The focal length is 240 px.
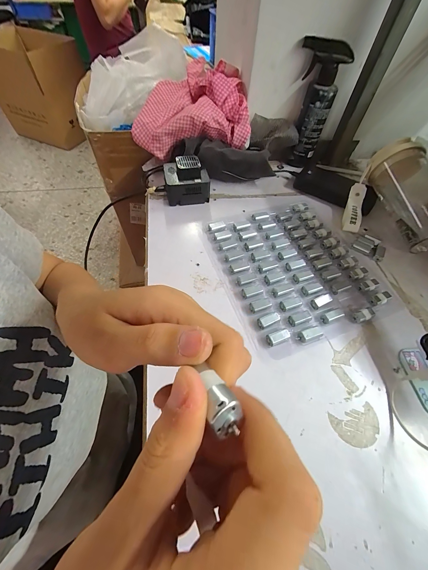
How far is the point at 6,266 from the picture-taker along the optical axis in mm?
202

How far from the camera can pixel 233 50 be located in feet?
1.82

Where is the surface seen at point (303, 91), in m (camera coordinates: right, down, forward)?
(0.175, -0.380, 0.465)

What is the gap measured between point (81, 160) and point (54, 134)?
0.24m

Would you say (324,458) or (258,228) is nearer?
(324,458)

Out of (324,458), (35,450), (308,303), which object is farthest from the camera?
(308,303)

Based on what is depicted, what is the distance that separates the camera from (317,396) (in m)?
0.27

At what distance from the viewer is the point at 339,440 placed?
250 mm

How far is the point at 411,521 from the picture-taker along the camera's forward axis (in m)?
0.22

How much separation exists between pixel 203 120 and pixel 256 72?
0.611ft

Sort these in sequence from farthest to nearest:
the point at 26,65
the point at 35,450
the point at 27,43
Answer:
the point at 27,43 → the point at 26,65 → the point at 35,450

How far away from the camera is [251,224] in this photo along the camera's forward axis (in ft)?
1.36

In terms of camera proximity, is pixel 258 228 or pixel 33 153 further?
pixel 33 153

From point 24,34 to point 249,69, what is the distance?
7.361 ft

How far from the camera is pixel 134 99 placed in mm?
518

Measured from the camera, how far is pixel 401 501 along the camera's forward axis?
0.743ft

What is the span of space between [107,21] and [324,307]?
1.88 meters

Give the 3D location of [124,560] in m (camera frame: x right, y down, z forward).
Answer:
(-0.025, 0.079, 0.067)

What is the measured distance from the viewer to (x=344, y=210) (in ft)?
1.48

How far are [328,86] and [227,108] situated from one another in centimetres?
18.6

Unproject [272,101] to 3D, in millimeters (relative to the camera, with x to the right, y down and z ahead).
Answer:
(129, -409, 528)

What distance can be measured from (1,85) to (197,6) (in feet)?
4.78
